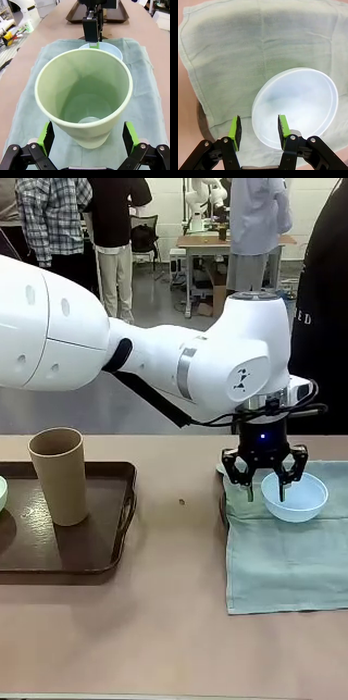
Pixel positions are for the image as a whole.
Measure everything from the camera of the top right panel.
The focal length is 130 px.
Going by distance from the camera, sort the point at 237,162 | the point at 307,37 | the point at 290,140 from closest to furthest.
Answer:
the point at 237,162
the point at 290,140
the point at 307,37

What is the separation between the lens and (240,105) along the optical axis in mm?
177

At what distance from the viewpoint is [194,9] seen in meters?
0.14

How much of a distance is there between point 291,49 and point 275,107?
0.08 metres

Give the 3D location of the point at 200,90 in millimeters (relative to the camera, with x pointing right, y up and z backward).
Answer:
(-77, -7, -146)

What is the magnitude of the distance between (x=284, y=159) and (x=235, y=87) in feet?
0.37

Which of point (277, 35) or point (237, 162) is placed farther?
point (277, 35)

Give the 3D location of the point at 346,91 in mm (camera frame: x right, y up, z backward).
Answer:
(160, -12, -211)

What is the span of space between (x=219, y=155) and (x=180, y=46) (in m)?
0.12

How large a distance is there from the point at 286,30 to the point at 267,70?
59 mm

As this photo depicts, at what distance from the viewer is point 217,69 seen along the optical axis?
0.485 ft

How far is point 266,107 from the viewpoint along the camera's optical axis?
17.0 centimetres

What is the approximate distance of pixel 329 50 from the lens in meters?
0.18

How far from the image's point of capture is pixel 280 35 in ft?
0.51

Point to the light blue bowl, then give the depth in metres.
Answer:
(299,106), 0.177 metres

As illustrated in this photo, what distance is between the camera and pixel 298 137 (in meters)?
0.10

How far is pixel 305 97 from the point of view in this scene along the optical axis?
0.561ft

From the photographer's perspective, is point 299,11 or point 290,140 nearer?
point 290,140
